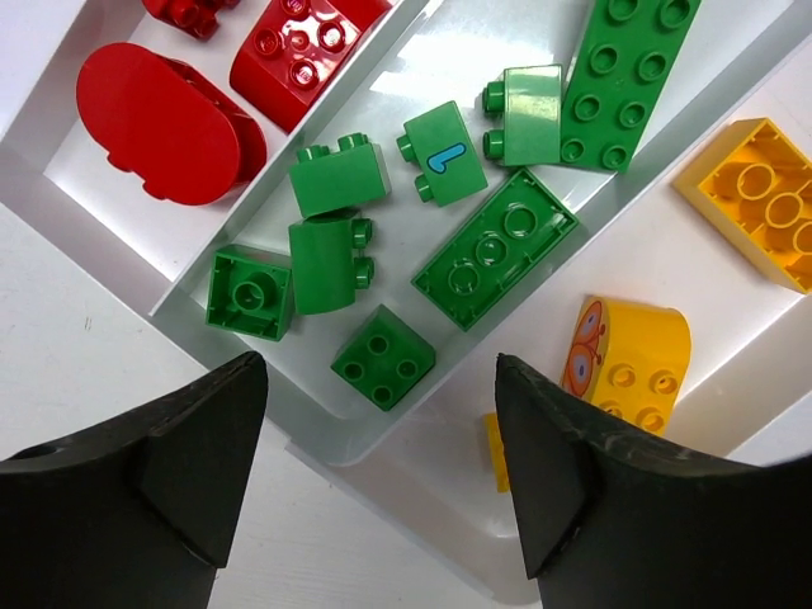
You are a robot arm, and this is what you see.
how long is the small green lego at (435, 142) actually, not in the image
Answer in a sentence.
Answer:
At its longest, the small green lego at (435, 142) measures roughly 31mm.
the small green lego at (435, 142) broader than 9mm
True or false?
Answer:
true
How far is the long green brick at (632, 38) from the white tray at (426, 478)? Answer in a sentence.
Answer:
Measured in 3D, the distance from the long green brick at (632, 38) to the white tray at (426, 478) is 206mm.
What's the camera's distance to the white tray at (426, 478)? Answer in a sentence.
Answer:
In camera coordinates, the white tray at (426, 478) has a depth of 252mm.
